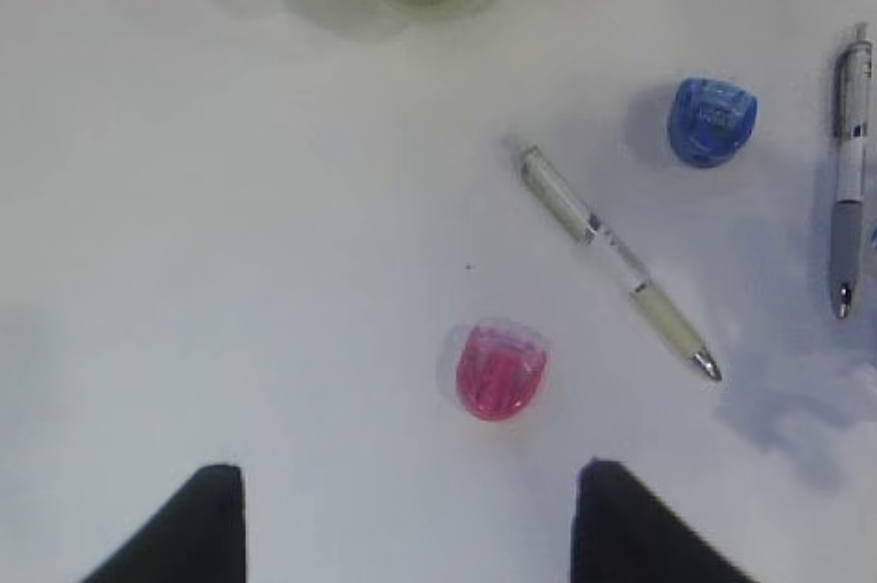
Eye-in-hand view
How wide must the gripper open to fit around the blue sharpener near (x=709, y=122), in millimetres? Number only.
39
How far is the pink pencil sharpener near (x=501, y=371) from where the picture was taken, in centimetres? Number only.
40.9
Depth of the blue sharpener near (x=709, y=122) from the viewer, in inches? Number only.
16.9
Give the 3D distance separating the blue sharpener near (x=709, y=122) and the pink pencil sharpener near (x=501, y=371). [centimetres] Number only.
15.5
